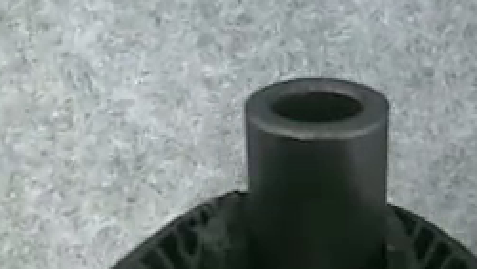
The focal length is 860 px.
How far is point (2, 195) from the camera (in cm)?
24.4
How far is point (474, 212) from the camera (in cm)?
23.2
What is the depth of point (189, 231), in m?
0.123
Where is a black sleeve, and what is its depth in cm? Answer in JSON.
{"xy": [315, 144], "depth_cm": 11.4}
